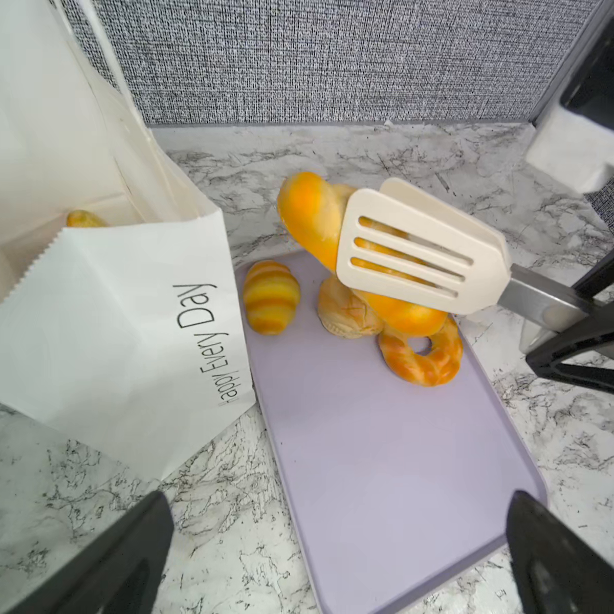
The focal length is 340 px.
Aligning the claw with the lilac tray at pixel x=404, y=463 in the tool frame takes 7.7 cm to the right and 21.1 cm down.
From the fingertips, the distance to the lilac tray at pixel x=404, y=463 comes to 30.1 cm.
